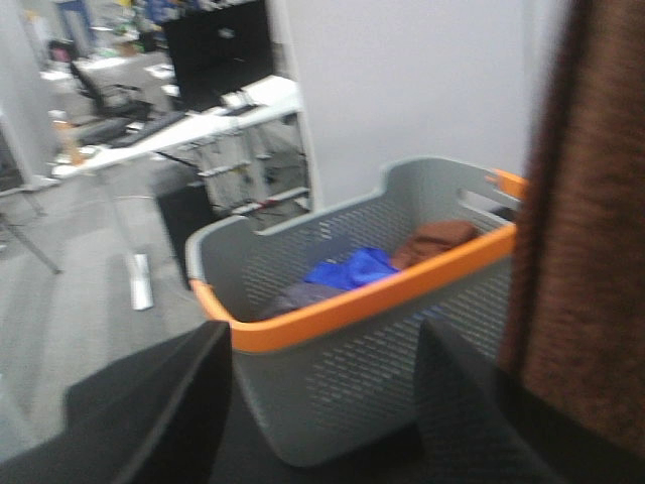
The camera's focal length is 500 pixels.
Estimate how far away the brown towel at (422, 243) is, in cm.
72.4
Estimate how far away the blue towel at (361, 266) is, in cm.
74.4
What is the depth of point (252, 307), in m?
0.700
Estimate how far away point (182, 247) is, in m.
2.371
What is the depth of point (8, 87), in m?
3.566
